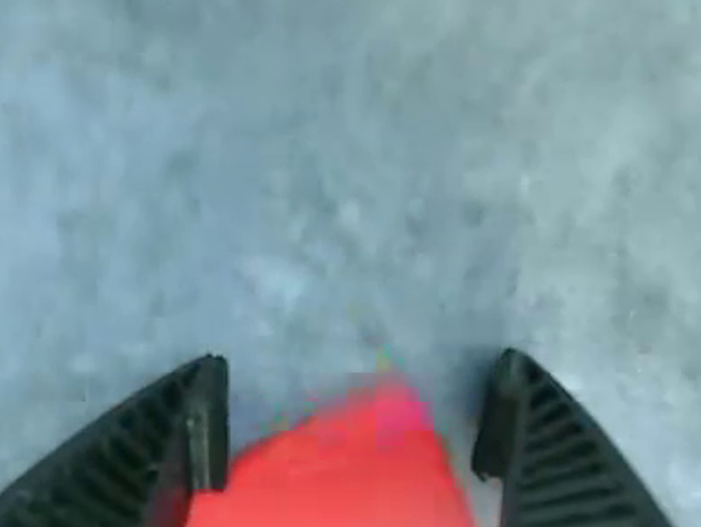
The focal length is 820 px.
Prompt: Order the surface at x=95, y=515 and the surface at x=135, y=149 by distance to the camera: which is closest? Reply in plain English.
Response: In the comparison between the surface at x=95, y=515 and the surface at x=135, y=149, the closer to the camera is the surface at x=95, y=515.

Prompt: Estimate the distance from the camera to the surface at x=424, y=33. Reply in plain English.
Response: The surface at x=424, y=33 is at a depth of 12.4 centimeters.

Prompt: From where the camera sits, does the surface at x=160, y=457 lie nearer than the surface at x=571, y=119? (Y/N)
Response: Y

Prompt: Camera distance of the surface at x=6, y=166? Reply in plain English.
Response: The camera's distance to the surface at x=6, y=166 comes out to 12.0 centimeters.

Prompt: What is the depth value of the surface at x=376, y=255? Reply in plain English.
Response: Looking through the camera, the surface at x=376, y=255 is about 12.7 centimeters away.

Prompt: How far off is the surface at x=376, y=255 from the surface at x=95, y=515? Reply in plain English.
Response: The distance from the surface at x=95, y=515 to the surface at x=376, y=255 is 5.7 centimeters.

Prompt: what's the real distance the surface at x=571, y=119 to the surface at x=6, y=166
Reply in plain English.
Response: The surface at x=6, y=166 lies at a distance from the surface at x=571, y=119 of about 8.6 centimeters.

